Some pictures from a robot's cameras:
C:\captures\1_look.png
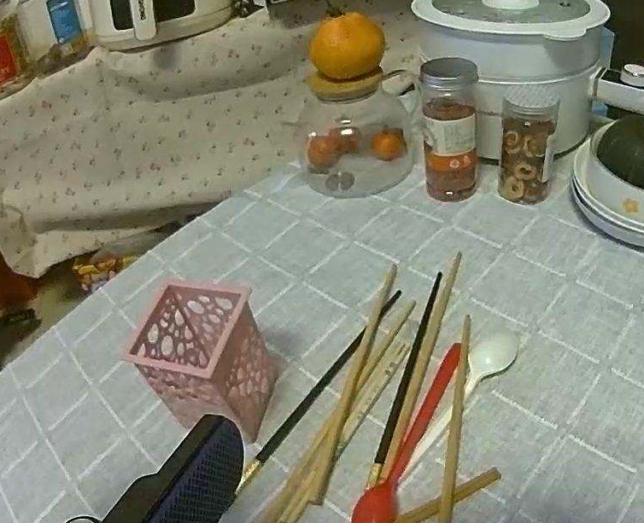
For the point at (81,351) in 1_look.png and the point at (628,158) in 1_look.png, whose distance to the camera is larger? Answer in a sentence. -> It would be the point at (81,351) in 1_look.png.
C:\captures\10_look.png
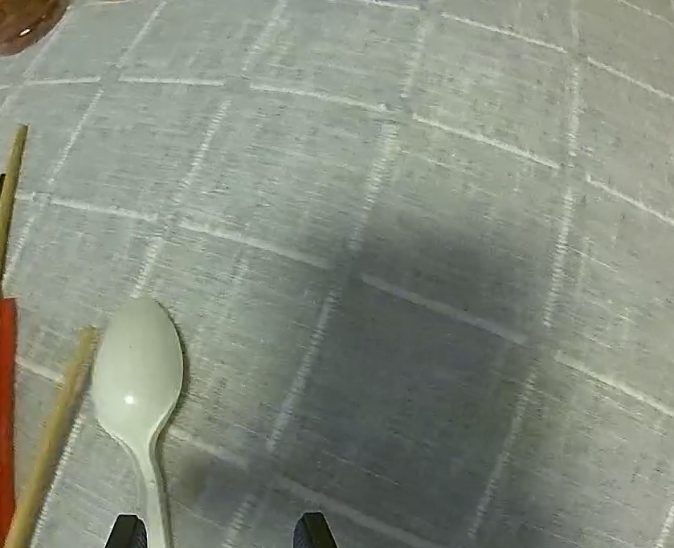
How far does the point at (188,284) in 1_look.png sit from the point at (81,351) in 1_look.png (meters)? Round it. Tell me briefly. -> Looks like 0.20 m.
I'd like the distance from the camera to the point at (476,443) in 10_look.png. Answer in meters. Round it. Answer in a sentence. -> The camera is 0.14 m from the point at (476,443) in 10_look.png.
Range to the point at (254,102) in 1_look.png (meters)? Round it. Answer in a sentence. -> It's 0.79 m away.
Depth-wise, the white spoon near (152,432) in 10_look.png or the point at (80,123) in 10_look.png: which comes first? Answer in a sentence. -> The white spoon near (152,432) in 10_look.png is closer.
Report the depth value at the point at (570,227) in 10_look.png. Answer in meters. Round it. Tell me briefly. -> 0.17 m from the camera.
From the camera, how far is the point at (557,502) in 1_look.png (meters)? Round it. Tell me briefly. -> Around 0.30 m.
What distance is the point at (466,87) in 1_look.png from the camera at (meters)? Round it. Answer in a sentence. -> The depth is 0.47 m.
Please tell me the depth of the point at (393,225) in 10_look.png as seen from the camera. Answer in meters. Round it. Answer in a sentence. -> It's roughly 0.17 m from the lens.
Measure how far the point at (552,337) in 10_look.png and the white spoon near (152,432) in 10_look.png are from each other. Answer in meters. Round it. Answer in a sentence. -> I get 0.14 m.
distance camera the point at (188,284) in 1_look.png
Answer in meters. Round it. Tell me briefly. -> About 0.39 m.
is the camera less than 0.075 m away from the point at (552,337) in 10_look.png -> No
